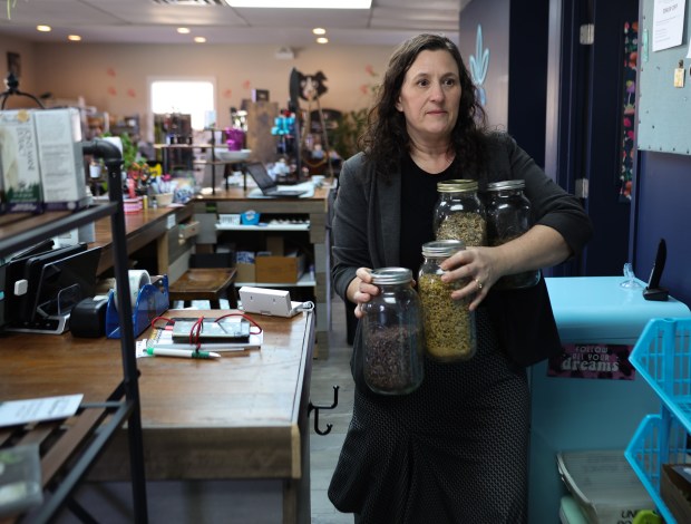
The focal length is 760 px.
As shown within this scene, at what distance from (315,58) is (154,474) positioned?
9961 millimetres

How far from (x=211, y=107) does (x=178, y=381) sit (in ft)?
32.0

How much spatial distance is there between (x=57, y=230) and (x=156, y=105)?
34.0ft

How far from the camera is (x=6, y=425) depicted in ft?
4.04

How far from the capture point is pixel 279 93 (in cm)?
1086

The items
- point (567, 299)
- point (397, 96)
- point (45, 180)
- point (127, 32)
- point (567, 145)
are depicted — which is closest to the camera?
point (45, 180)

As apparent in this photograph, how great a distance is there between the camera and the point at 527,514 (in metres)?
2.07

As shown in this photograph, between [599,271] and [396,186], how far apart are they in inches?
94.1

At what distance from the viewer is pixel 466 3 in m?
6.95

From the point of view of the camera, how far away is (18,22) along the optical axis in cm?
830

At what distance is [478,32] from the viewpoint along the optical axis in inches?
253

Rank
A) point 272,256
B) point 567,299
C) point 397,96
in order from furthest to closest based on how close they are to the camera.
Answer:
point 272,256, point 567,299, point 397,96

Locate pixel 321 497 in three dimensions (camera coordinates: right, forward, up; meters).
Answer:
(-0.09, 2.92, -0.91)

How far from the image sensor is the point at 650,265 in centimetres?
250

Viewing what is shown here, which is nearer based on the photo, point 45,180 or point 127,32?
point 45,180

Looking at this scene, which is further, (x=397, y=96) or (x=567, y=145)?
(x=567, y=145)

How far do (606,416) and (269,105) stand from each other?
4690 millimetres

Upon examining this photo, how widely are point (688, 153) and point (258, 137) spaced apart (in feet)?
14.6

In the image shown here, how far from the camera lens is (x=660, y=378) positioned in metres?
1.75

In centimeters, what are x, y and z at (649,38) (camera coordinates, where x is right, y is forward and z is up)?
(98, 243, 72)

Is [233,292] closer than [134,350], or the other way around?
[134,350]

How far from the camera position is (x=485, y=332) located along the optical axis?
181 cm

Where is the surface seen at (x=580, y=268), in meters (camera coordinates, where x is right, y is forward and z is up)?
(1.24, 4.01, -0.03)
